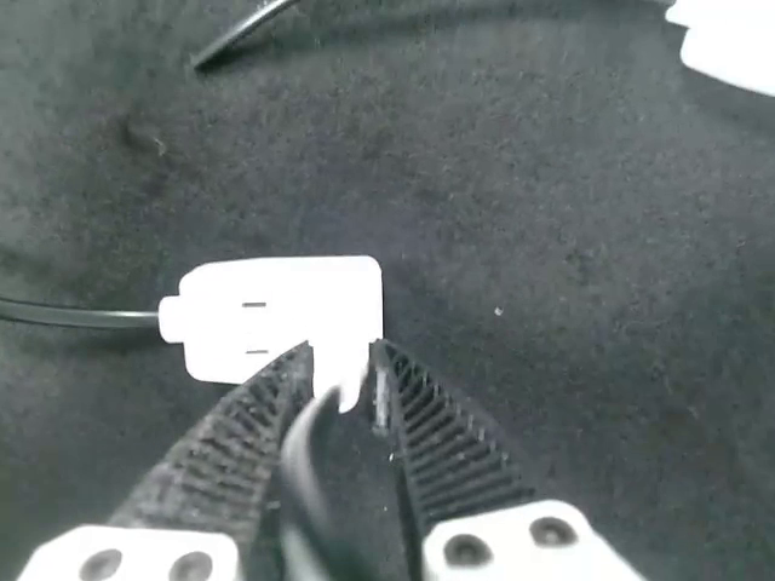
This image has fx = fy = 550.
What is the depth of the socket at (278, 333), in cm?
13.9
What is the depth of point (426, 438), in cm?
9.7
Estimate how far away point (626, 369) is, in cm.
15.1
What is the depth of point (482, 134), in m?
0.15
